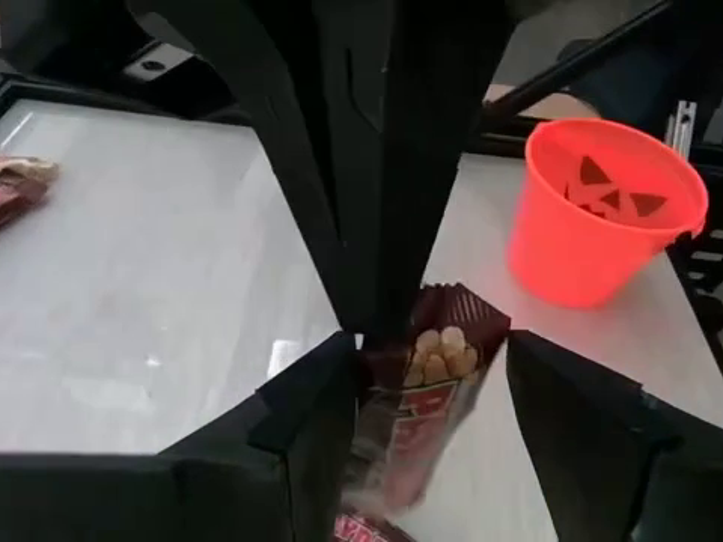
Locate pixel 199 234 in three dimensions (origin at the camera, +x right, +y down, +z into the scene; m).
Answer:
(-0.151, -0.035, 0.467)

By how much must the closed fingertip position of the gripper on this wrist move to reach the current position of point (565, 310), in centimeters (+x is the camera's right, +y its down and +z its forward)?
(17.2, 1.6, 33.0)

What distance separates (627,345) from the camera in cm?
41.7

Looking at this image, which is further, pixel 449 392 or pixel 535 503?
pixel 535 503

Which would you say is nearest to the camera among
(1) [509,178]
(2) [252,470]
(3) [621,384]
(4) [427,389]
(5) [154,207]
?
(2) [252,470]

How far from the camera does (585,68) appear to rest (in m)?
0.499

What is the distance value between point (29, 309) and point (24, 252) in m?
0.066

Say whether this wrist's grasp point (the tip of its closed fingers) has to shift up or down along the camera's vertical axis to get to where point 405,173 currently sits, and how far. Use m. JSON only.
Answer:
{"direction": "up", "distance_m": 0.037}

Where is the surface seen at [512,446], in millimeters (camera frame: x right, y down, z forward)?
(111, 128, 349)

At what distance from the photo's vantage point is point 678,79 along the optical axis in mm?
497

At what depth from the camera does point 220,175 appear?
523 mm

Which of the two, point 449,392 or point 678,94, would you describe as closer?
point 449,392

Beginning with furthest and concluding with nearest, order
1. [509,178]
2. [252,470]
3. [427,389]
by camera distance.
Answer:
[509,178]
[427,389]
[252,470]

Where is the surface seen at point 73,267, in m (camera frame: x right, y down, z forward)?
(-0.246, -0.003, 0.429)

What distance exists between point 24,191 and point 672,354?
60.0cm

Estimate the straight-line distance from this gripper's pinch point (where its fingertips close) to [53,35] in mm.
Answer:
123

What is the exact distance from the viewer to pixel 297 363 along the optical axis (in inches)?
3.43

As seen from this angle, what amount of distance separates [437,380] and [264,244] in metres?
0.382

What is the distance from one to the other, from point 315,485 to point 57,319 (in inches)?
15.63

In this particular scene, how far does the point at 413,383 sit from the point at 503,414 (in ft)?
0.971

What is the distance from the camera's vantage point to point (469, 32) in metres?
0.090

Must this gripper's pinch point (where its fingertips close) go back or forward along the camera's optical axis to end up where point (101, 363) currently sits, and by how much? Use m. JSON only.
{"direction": "forward", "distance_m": 0.263}

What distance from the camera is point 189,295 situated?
41.8 cm

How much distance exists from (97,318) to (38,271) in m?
0.076

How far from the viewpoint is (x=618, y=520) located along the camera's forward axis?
0.209 feet

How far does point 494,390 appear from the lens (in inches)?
14.88

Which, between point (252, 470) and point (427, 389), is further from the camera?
point (427, 389)
